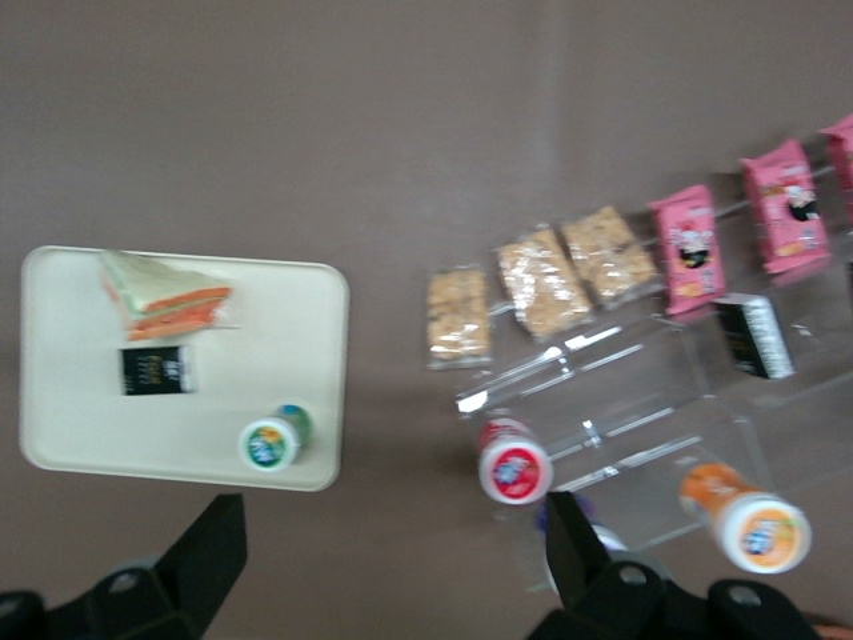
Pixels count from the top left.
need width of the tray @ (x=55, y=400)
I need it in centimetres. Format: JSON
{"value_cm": 26.6}
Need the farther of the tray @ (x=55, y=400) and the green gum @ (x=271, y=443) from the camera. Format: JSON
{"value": "tray"}
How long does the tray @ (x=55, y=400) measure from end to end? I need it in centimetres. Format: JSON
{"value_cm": 39.2}
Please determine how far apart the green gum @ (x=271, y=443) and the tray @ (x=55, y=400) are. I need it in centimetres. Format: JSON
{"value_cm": 30.3}
